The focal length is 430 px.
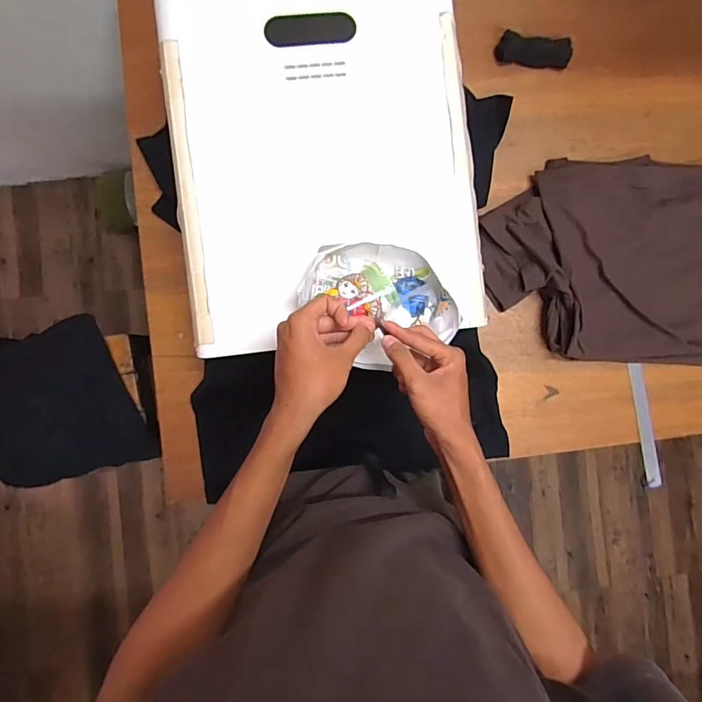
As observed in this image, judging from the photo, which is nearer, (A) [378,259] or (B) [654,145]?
(A) [378,259]

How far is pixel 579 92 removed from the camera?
2.554ft

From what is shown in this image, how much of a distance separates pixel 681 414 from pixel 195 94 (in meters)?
0.949

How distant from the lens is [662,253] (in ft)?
2.471

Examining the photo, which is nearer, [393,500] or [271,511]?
[271,511]

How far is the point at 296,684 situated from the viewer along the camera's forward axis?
228 millimetres

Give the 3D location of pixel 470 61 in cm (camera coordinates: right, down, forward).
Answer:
(21.2, -51.5, 76.1)

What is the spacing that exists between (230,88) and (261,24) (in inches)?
3.72

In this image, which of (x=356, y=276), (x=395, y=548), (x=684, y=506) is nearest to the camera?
(x=395, y=548)

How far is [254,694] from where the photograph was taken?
22.7 cm

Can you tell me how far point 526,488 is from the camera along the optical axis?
5.120 ft

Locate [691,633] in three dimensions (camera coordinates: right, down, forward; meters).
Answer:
(1.287, 1.069, 1.618)

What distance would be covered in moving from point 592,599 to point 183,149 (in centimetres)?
191.7

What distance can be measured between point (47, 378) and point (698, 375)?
1320mm

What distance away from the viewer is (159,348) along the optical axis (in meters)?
0.720

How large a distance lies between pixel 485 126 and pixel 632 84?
0.302 m

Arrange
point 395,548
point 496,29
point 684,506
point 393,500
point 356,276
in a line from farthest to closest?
point 684,506 → point 496,29 → point 356,276 → point 393,500 → point 395,548

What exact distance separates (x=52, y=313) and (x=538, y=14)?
1.696 metres

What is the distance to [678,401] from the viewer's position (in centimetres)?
77.6

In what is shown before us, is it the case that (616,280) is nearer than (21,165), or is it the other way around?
(616,280)

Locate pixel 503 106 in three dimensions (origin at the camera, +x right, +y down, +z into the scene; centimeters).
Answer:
(26.9, -43.0, 75.4)

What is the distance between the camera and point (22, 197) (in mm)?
1515

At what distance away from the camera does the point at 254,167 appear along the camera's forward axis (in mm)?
582
